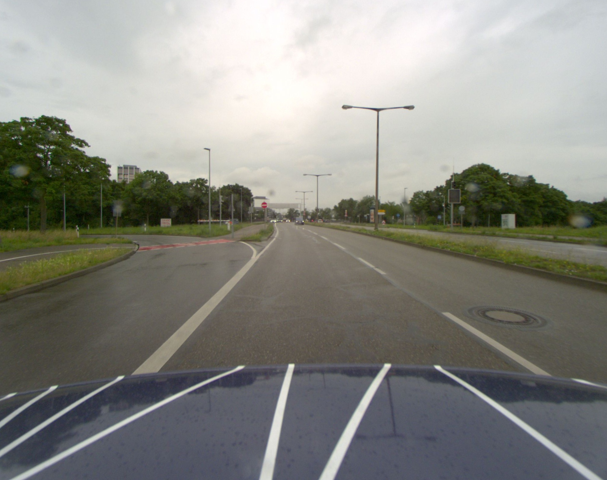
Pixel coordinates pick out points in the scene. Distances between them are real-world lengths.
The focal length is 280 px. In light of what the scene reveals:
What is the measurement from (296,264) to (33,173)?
2295cm

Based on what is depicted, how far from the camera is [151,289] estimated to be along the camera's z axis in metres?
6.80

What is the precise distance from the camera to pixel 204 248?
16.1 meters

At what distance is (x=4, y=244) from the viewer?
1498 centimetres

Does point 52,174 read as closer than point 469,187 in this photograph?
Yes

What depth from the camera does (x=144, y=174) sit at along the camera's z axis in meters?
58.7

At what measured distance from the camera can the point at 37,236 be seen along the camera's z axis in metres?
19.4

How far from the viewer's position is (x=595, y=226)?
2.96 metres

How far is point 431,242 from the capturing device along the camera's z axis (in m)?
12.8

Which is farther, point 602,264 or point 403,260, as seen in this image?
point 403,260

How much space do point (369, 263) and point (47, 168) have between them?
97.8 feet

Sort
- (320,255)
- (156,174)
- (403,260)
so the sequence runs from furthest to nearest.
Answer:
(156,174), (320,255), (403,260)

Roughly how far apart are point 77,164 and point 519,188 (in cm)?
7238

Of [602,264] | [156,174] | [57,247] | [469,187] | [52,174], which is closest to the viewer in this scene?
[602,264]

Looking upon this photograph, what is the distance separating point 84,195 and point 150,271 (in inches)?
1843

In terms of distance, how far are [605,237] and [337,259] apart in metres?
7.99

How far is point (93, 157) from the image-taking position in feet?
76.3

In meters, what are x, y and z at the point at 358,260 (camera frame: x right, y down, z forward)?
(1.91, 0.71, 10.23)

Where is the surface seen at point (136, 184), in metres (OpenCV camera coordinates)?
(-34.93, -11.48, 57.24)

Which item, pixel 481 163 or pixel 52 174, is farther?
pixel 481 163

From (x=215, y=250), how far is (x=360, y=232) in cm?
1347

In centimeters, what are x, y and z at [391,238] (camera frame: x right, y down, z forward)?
(525, -13, 1749)

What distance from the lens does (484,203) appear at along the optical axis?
4987 centimetres
